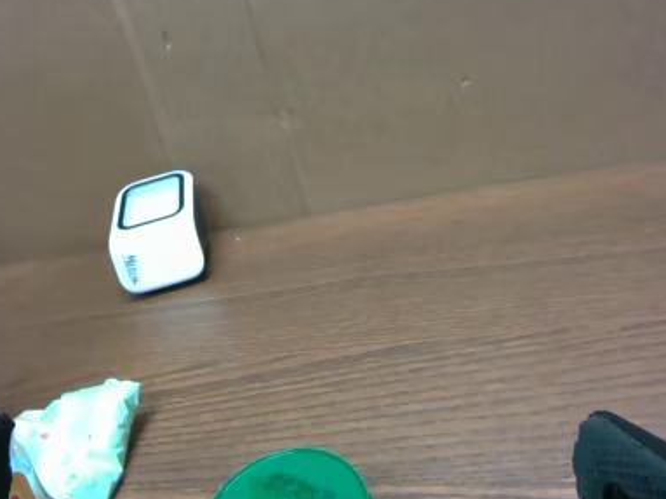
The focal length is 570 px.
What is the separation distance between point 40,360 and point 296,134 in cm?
34.2

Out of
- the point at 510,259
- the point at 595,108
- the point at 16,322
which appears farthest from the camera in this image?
the point at 16,322

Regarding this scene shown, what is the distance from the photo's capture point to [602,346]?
1.192 ft

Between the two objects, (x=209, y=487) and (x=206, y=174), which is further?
(x=206, y=174)

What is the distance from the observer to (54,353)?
516 millimetres

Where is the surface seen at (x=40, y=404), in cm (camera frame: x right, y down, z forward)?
(-23.8, 12.6, 45.0)

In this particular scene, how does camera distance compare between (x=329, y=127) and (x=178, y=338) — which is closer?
(x=178, y=338)

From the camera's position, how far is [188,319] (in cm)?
51.6

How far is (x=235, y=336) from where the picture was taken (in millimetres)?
471

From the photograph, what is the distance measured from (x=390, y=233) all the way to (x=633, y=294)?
232 mm

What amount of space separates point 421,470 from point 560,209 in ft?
1.030

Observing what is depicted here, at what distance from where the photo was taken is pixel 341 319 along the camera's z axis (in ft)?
1.502

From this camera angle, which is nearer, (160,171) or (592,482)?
(592,482)

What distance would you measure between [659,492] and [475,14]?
0.530 m

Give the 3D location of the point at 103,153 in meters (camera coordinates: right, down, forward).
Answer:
(-0.278, -0.116, 0.667)

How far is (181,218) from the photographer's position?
0.557m

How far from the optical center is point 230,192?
2.182 feet

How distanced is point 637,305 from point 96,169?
592 millimetres

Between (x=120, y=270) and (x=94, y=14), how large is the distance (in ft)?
0.913

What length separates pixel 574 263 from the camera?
0.449 meters

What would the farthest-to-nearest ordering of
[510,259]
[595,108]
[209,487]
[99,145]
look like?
[99,145] → [595,108] → [510,259] → [209,487]

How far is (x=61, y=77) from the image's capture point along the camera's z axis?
0.626 metres

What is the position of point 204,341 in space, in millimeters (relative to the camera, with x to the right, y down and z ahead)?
(-109, 78, 477)
